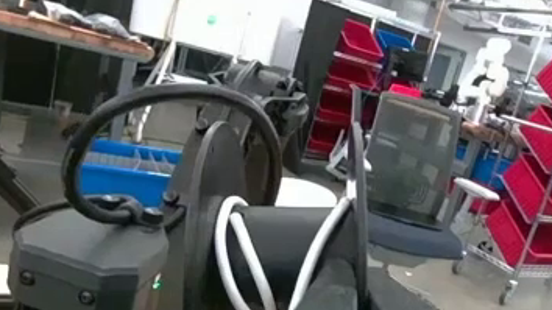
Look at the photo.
> Please report the distance between the lens and the point at x=471, y=25. (Unit: m) No need to be exact. Format: JSON
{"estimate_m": 5.5}
> Okay, the point at x=448, y=186 versus the point at x=468, y=142: which one's closer to the camera? Format: JSON
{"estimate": "point at x=448, y=186"}
> Say the depth of the point at x=53, y=16. (Unit: m) No need to be exact. Format: JSON
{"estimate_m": 2.2}
